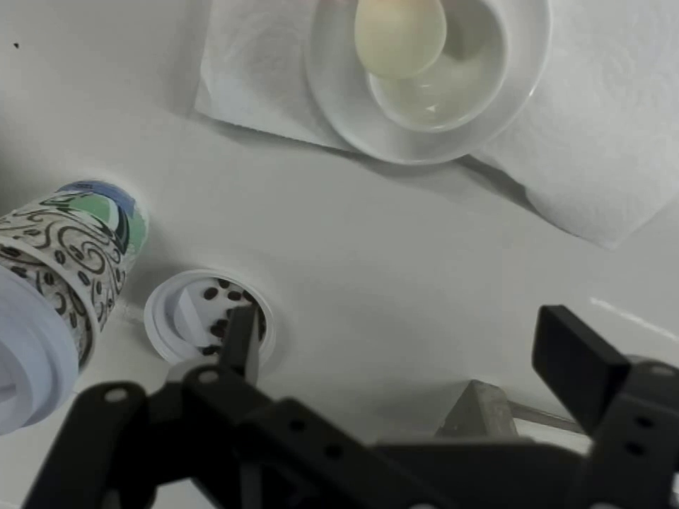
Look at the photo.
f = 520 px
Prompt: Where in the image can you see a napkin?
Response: (624, 127)

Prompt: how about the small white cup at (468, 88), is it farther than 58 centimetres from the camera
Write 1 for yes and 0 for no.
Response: 0

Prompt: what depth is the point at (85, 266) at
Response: about 24.1 centimetres

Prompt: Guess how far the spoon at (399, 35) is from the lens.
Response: about 21.0 centimetres

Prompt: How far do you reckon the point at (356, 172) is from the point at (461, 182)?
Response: about 6.3 centimetres

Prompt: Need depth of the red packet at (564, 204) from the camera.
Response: I don't see the red packet anywhere in the frame.

